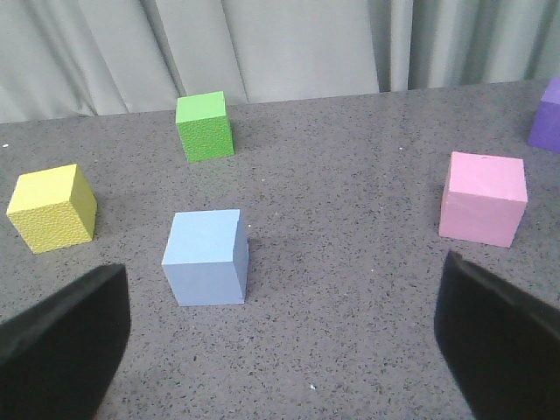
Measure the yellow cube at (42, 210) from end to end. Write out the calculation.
Physical size ≈ 8.6 cm
Edges: (10, 218), (94, 199)
Size in the image = √((94 - 10)² + (218 - 199)²) = 86 px
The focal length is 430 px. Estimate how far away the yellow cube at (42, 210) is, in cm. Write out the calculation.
Depth = focal length × physical size / size in the image = 430 × 8.6 / 86 = 43.0 cm
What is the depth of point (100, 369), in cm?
8.2
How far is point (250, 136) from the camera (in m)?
0.585
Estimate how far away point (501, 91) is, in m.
0.607
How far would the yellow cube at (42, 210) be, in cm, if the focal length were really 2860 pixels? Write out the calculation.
Depth = focal length × physical size / size in the image = 2860 × 8.6 / 86 = 286.0 cm
